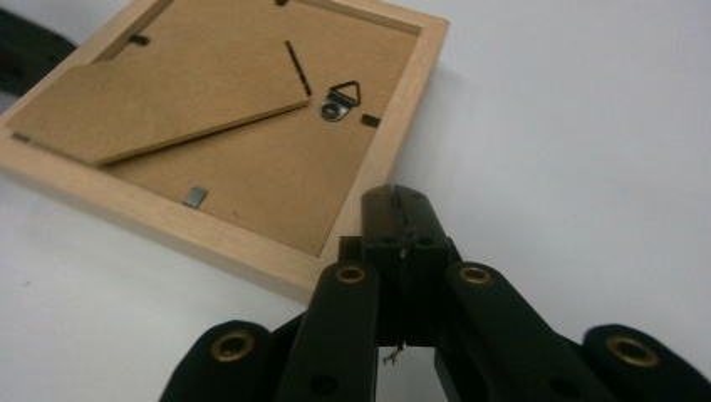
<question>what is distance of the surface at (579, 203) to the camera
Use inches. Format: JSON</question>
<answer>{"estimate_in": 5.6}</answer>
<question>the surface at (547, 173) vs the fold-out stand at (151, 101), which is further away
Format: JSON</question>
<answer>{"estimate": "surface at (547, 173)"}</answer>
<question>The surface at (441, 108) or the surface at (364, 200): which one is farther away from the camera? Format: JSON</question>
<answer>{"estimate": "surface at (441, 108)"}</answer>
<question>Distance of the surface at (79, 181) relative to the fold-out stand at (151, 101), in inches? Format: JSON</question>
<answer>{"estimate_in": 1.4}</answer>
<question>Tell me how far into the scene the surface at (74, 183) sits, measured from the camera. Use inches. Format: JSON</question>
<answer>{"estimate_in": 4.2}</answer>
<question>Can you tell how far the surface at (79, 181) is from the camera, in inches? Format: JSON</question>
<answer>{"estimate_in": 4.2}</answer>
<question>please estimate depth for the surface at (611, 123)
Use inches. Format: JSON</question>
<answer>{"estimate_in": 6.4}</answer>
<question>Measure the surface at (364, 200) to the surface at (74, 183), straight line. Use inches. Format: JSON</question>
<answer>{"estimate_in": 3.4}</answer>
